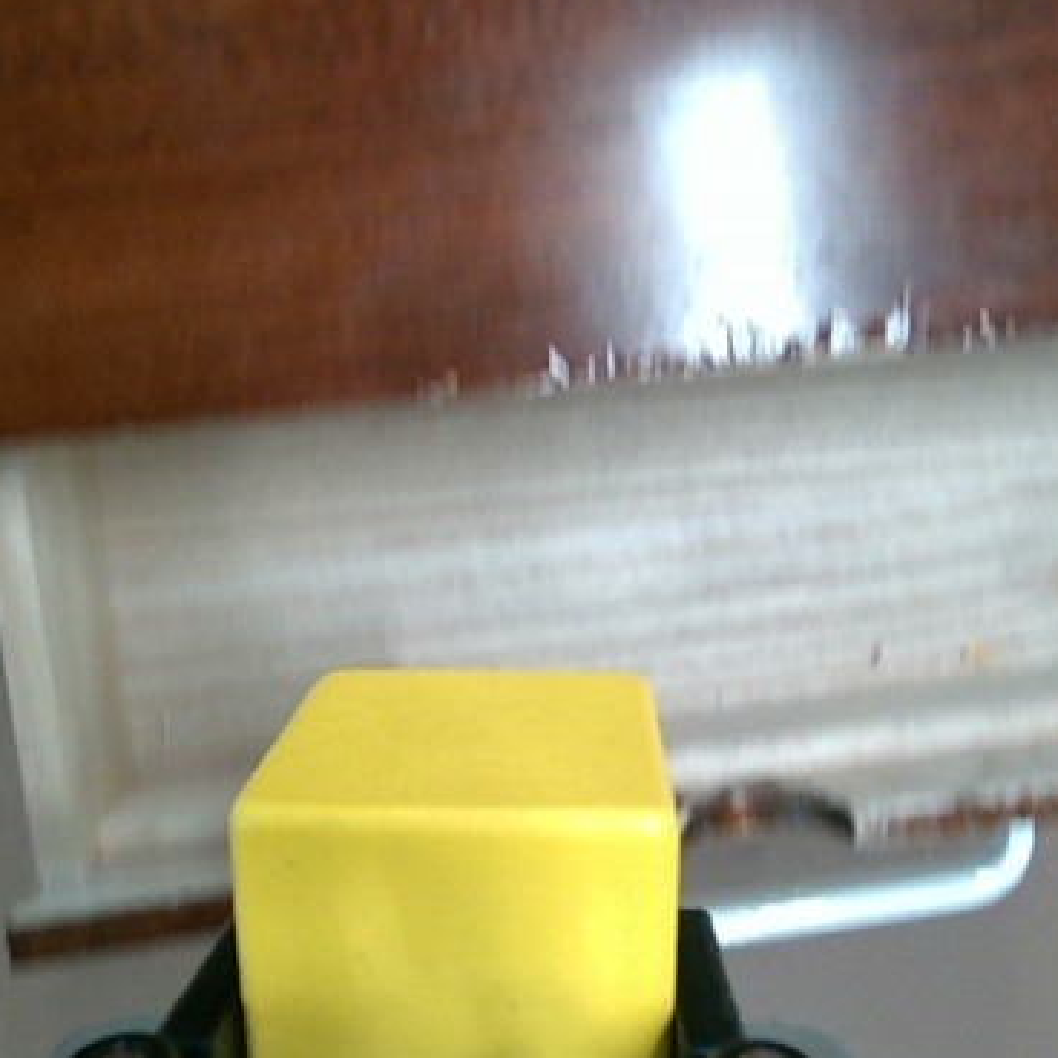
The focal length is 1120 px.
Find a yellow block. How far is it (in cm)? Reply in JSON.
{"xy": [461, 840], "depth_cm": 12.5}
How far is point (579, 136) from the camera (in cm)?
21.6
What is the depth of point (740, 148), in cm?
22.0
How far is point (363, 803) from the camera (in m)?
0.126
